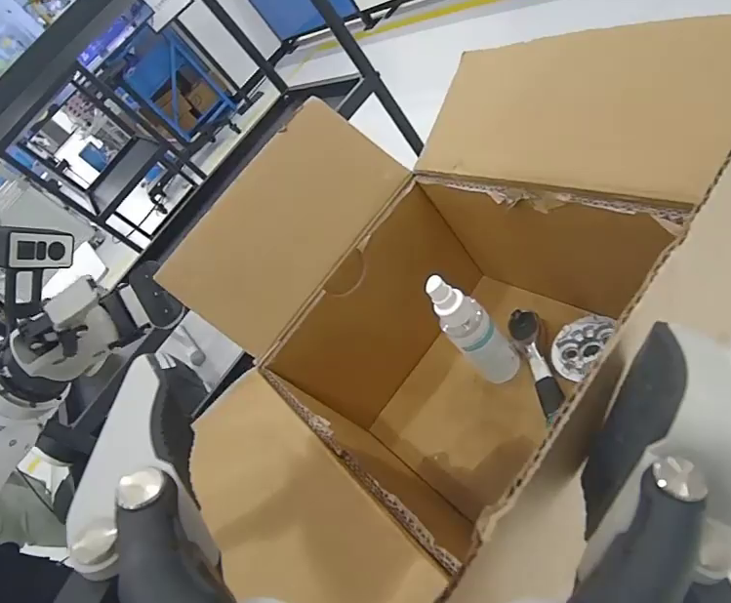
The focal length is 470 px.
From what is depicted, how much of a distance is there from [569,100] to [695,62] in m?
0.084

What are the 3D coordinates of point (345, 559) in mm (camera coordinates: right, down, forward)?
(-12, 138, 242)

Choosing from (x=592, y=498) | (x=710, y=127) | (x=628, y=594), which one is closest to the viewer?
(x=628, y=594)

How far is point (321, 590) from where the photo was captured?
0.779ft

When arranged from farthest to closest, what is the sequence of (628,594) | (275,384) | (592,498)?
(275,384) > (592,498) > (628,594)

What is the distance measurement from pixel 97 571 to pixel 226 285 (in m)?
0.343

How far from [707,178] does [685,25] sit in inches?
4.77

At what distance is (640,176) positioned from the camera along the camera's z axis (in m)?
0.261

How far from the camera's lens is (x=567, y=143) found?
1.024 ft

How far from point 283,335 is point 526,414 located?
0.214 m

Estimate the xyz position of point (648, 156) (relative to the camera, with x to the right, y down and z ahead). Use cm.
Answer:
(16.7, -8.3, 26.1)

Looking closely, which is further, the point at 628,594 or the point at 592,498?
the point at 592,498

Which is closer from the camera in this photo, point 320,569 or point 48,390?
point 320,569

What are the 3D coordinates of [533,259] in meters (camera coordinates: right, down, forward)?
(0.140, -0.028, 0.387)

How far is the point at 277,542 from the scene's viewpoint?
27.3 centimetres

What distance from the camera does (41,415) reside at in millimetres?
450

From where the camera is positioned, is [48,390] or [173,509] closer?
[173,509]

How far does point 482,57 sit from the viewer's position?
41.8 cm

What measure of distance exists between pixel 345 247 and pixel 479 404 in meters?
0.184

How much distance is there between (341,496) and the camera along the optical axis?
270mm

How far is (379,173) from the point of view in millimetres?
420

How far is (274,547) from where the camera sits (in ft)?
0.893

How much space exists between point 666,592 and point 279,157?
41.6 cm
